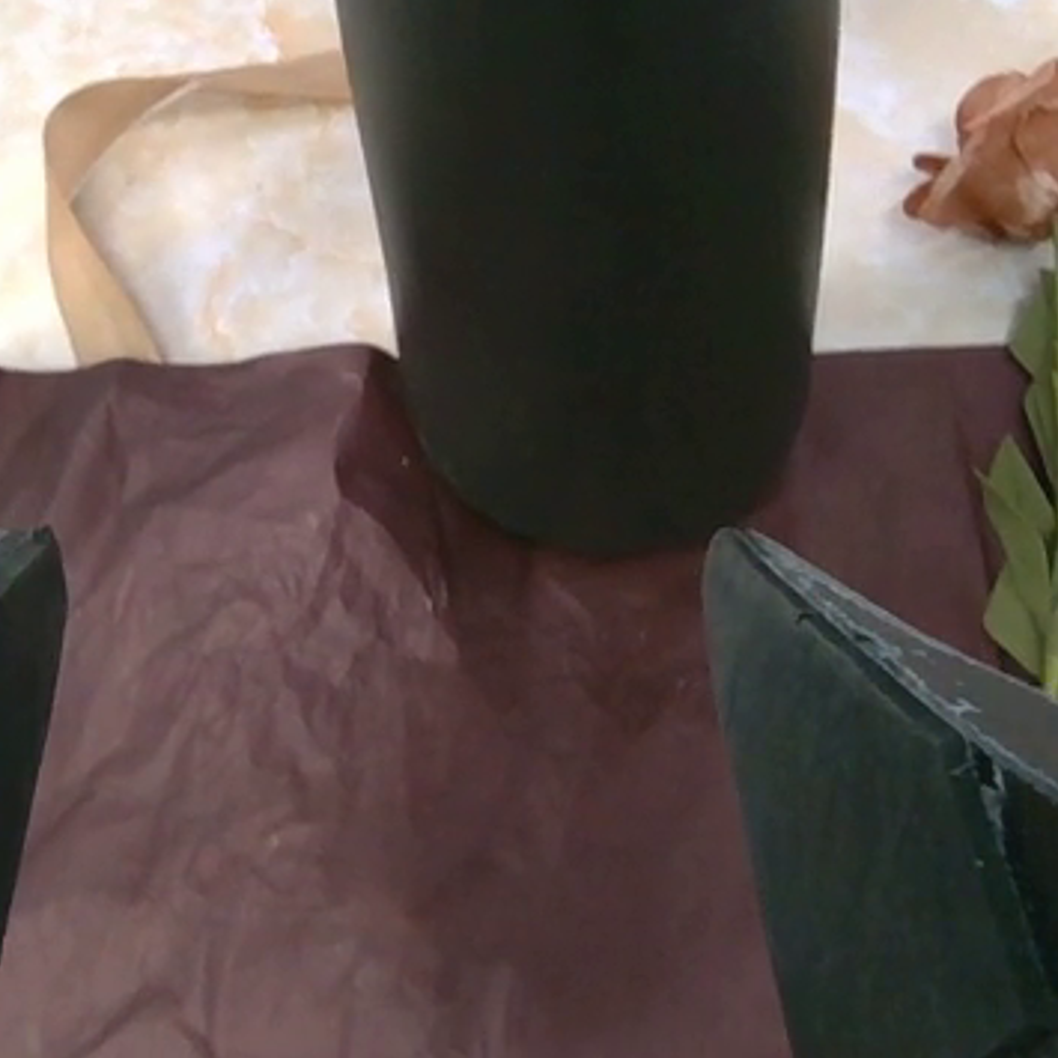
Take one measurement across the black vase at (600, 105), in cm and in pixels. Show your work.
Actual span ≈ 8.2 cm
Edge pixels: (359, 105), (832, 105)
Apparent span = 832 - 359 = 473 px
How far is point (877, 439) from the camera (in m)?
0.316
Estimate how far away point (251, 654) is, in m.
0.300
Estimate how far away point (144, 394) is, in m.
0.346
